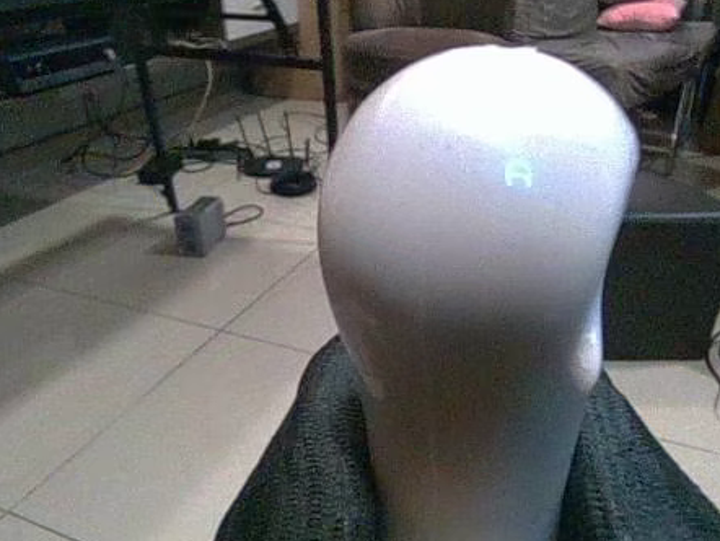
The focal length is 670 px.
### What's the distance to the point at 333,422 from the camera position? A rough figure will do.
Roughly 7 cm.

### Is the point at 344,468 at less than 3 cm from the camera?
No.

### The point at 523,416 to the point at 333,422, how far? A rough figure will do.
Best guess: 2 cm.

